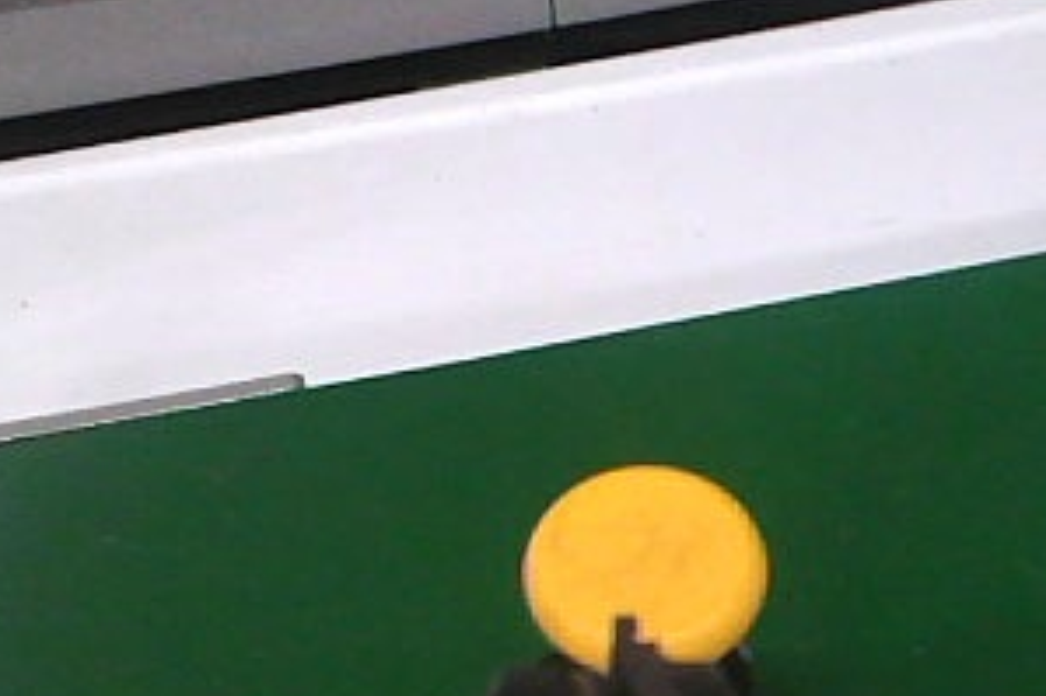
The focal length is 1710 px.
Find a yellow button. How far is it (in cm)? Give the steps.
Location: (655, 547)
Endpoints: (522, 575), (763, 556)
Apparent size = sqrt((763 - 522)^2 + (575 - 556)^2) = 242 px
True size ≈ 4.2 cm
Depth = focal length * true size / apparent size = 1710 * 4.2 / 242 = 29.7 cm
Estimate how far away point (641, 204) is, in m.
0.51
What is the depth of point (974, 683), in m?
0.33
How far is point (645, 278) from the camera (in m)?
0.49
